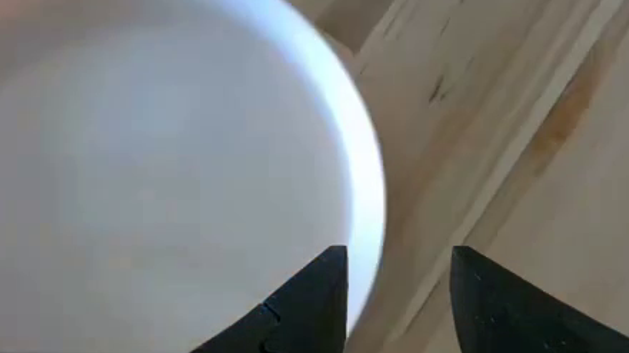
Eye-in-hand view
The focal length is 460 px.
How far off is pixel (62, 242) from whoever took this picture? (Unit: centimeters) Reply in plain English. Answer: The range from the camera to pixel (62, 242) is 18.3 centimetres.
Estimate the distance between the camera and pixel (203, 186). (Unit: centimeters) Reply in plain English. Answer: The range from the camera to pixel (203, 186) is 18.8 centimetres.
Distance between pixel (405, 136) and pixel (203, 186) please
(Unit: centimeters) Reply in plain English. Answer: The segment joining pixel (405, 136) and pixel (203, 186) has a length of 8.6 centimetres.
Estimate the distance between the camera and pixel (405, 136). (Unit: centimeters) Reply in plain English. Answer: Seen from the camera, pixel (405, 136) lies at a depth of 19.9 centimetres.
